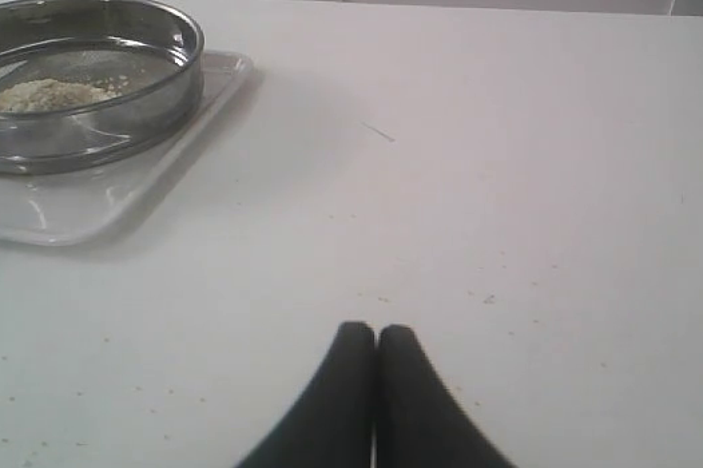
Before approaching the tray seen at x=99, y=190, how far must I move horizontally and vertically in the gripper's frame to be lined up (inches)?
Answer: left by 6.9 in, then down by 2.9 in
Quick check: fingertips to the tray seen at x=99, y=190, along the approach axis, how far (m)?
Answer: about 0.307 m
